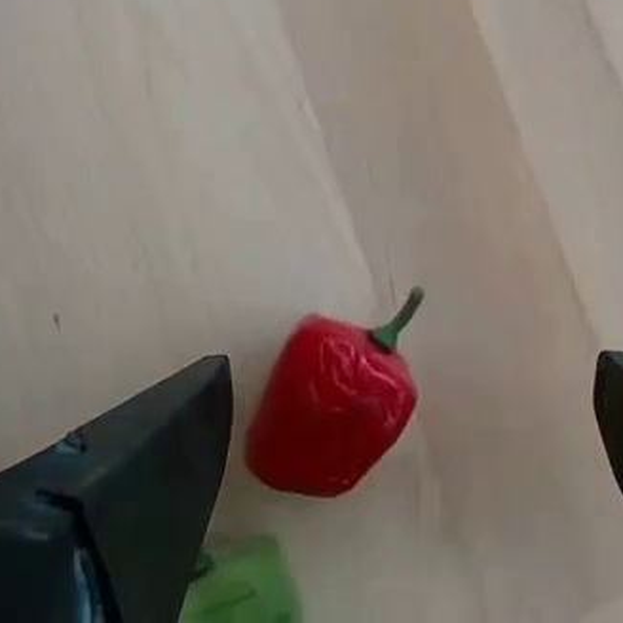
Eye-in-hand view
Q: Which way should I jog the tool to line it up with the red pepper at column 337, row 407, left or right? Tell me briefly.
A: Hmm, left.
